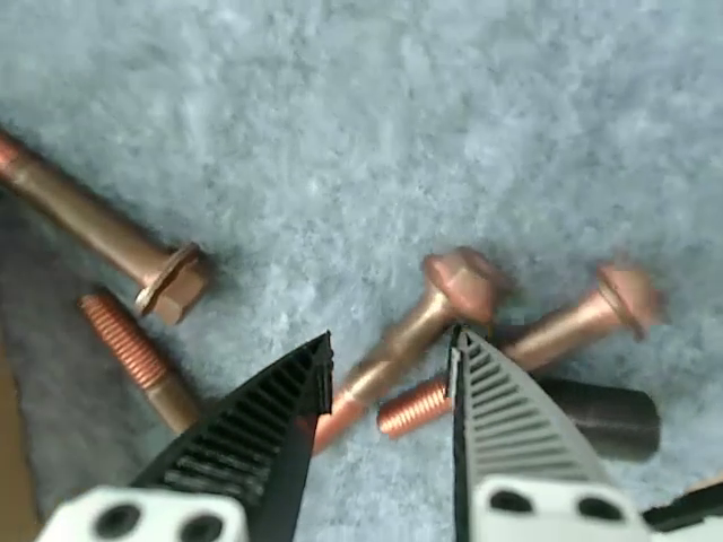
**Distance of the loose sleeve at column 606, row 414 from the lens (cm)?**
11.9

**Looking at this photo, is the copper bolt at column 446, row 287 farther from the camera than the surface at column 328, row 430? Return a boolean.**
false

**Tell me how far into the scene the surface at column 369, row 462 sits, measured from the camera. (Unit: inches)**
5.8

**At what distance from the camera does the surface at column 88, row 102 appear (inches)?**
4.4

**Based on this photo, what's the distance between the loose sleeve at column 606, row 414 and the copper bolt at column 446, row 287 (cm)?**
4.8

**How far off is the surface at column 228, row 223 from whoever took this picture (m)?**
0.120

